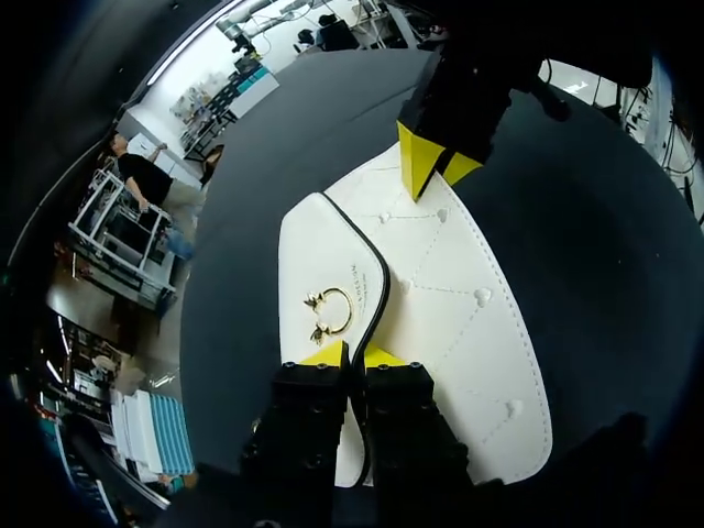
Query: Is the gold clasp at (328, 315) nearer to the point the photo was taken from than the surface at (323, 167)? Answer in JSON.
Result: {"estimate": true}
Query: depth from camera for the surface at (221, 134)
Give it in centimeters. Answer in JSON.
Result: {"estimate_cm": 395.8}
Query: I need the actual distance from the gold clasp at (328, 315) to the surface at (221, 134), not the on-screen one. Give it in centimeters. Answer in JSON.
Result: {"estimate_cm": 553.2}
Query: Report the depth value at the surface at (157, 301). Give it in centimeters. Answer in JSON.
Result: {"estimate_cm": 242.3}
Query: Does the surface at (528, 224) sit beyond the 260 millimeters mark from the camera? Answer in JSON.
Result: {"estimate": false}
